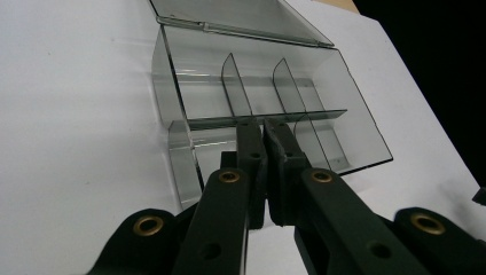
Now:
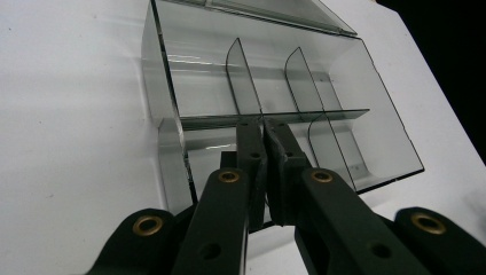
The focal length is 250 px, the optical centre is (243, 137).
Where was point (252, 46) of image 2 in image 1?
[244, 58]
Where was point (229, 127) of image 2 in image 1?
[227, 127]
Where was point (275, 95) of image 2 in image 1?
[265, 99]
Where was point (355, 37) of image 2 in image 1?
[332, 48]
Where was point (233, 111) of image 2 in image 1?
[228, 114]
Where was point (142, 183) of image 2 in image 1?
[156, 174]
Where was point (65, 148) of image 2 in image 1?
[96, 146]
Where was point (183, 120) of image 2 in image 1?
[190, 122]
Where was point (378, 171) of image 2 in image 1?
[357, 163]
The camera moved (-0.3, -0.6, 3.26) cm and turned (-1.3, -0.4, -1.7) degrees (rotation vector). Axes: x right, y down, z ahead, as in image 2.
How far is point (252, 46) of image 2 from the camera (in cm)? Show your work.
Same point in image 1: (244, 58)
Lens distortion: small
With the camera's turn undone = (244, 58) rotated by (1.3, 0.4, 1.7) degrees = (248, 52)
Disparity in y = 52 − 46 = 6 px, too small to triangulate
Estimated depth ≈ 19.7 cm
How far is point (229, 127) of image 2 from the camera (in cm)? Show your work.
Same point in image 1: (227, 127)
Lens distortion: small
With the camera's turn undone = (227, 127) rotated by (1.3, 0.4, 1.7) degrees = (229, 121)
Disparity in y = 121 − 127 = -6 px, too small to triangulate
Estimated depth ≈ 16.4 cm
